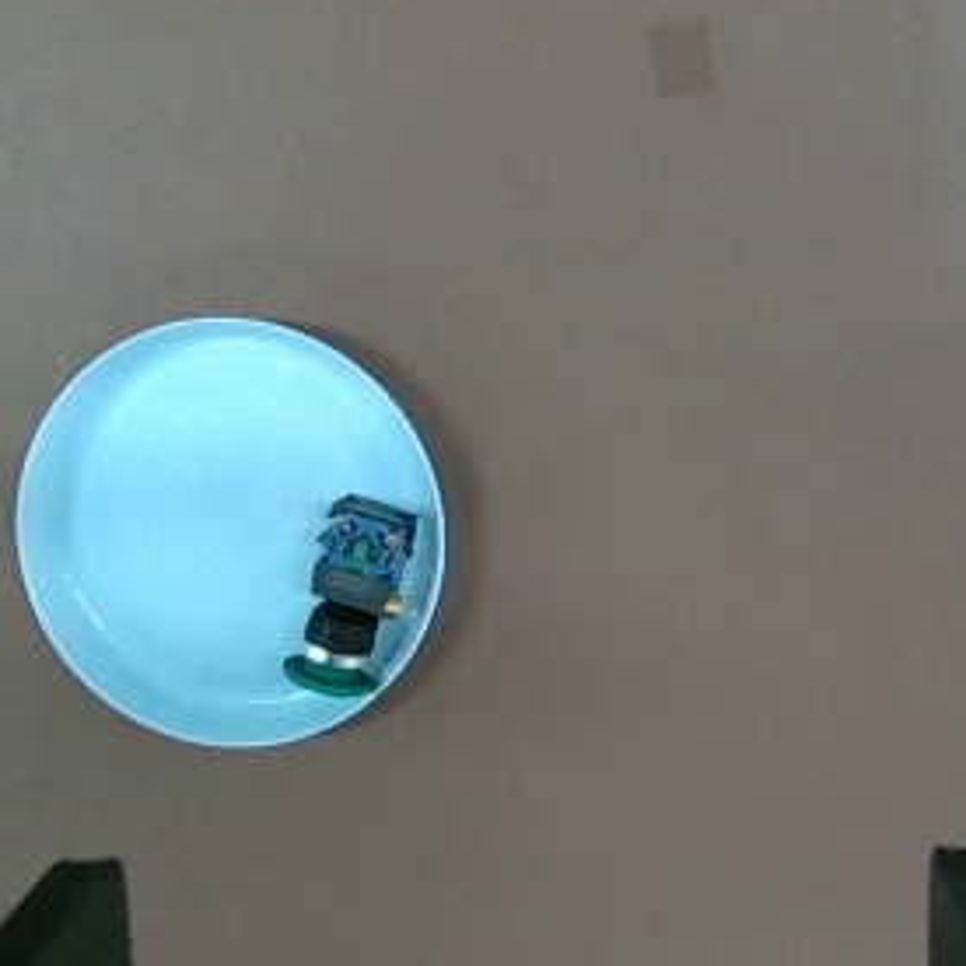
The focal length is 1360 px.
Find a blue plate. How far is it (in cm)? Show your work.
Pixel: (187, 463)
Edge pixels: (19, 533), (442, 533)
Apparent span = 442 - 19 = 423 px
Actual span: about 18.3 cm
Distance from the camera = focal length * actual span / apparent span = 1360 * 18.3 / 423 = 58.8 cm
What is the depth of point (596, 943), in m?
0.597
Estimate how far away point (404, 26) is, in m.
0.564
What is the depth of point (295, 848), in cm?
60.2
